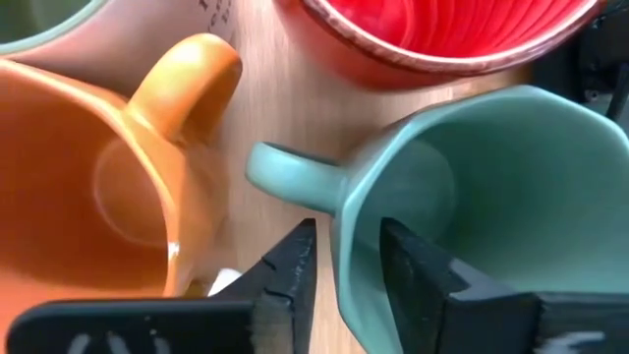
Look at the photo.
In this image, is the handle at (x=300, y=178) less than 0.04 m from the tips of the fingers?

yes

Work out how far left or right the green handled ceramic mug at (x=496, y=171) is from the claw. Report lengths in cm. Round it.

Best guess: 6 cm to the right.

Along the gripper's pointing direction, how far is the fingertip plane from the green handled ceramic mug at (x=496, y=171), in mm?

31 mm from the fingertips.

